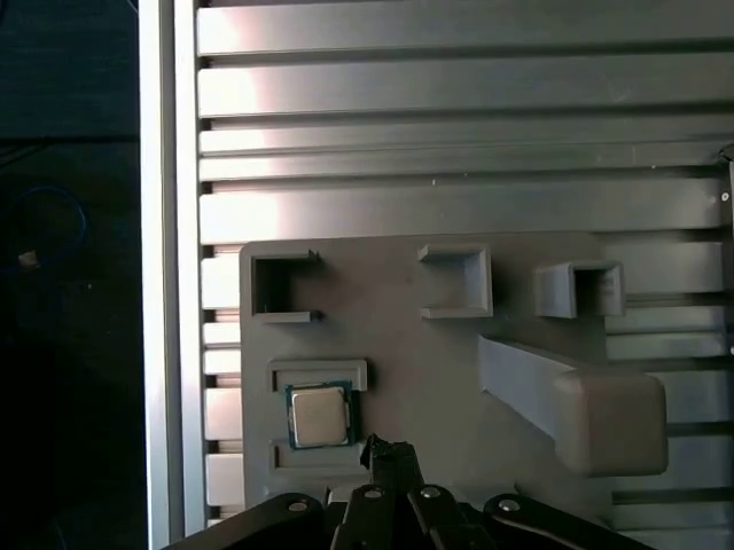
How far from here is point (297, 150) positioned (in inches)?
11.13

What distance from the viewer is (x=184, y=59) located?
284 mm

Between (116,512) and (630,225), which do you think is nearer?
(630,225)

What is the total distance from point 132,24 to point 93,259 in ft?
2.030

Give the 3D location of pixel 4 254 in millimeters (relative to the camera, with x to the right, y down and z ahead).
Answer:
(-933, -66, 1151)

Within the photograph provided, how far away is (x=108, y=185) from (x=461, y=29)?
114.4 centimetres

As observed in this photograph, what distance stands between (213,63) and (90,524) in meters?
1.275

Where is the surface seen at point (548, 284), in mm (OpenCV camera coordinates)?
(101, 2, 253)

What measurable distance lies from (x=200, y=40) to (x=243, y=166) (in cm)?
8.6

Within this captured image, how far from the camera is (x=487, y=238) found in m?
0.275

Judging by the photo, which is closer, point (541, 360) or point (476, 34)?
point (541, 360)

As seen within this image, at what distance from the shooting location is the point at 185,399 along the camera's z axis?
276 millimetres

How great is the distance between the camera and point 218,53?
0.284 meters

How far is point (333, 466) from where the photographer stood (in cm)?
25.6

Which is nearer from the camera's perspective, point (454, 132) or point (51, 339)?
point (454, 132)

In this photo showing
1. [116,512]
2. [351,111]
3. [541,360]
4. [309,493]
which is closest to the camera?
[541,360]

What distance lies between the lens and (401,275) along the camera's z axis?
0.890 ft

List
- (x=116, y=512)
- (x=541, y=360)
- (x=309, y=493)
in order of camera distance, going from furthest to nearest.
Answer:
(x=116, y=512)
(x=309, y=493)
(x=541, y=360)

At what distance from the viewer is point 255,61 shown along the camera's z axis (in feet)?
0.942

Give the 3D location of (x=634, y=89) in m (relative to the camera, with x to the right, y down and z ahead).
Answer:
(0.167, -0.120, 0.281)

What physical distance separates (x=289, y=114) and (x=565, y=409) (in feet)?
0.759

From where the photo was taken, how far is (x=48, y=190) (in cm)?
116.2

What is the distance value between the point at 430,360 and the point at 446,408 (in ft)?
0.099
